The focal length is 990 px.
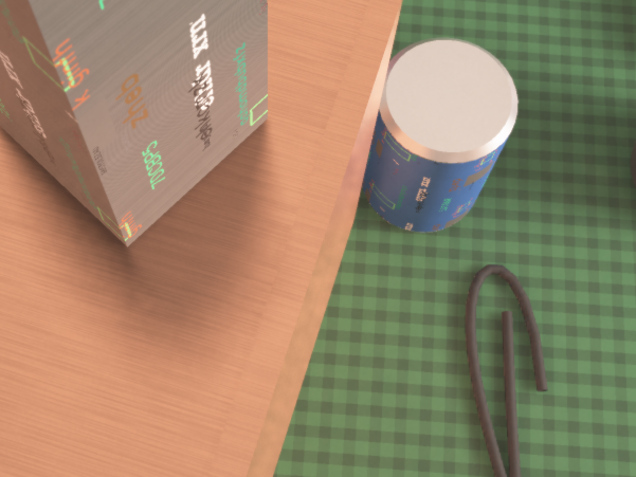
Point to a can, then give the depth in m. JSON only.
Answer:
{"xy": [437, 132], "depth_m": 0.507}

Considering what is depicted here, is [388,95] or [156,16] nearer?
[156,16]

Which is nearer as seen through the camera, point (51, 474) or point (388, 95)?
point (51, 474)

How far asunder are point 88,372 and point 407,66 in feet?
0.881

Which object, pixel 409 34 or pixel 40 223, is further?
pixel 409 34

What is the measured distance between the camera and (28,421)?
31.6 cm

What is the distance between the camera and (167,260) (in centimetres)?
33.6

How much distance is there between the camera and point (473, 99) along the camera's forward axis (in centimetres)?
51.5

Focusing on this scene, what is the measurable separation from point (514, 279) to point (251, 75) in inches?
12.53

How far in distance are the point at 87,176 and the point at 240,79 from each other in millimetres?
57

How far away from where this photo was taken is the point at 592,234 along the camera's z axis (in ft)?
2.005

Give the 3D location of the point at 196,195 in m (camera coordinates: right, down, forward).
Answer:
(-0.042, -0.015, 0.345)

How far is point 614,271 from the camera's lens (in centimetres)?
60.3

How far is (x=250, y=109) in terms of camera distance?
0.336m

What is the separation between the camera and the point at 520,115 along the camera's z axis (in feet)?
2.091

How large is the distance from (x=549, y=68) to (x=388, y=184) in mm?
166

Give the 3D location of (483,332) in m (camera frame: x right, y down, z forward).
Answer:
(0.098, 0.056, 0.586)

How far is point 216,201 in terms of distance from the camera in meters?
0.345
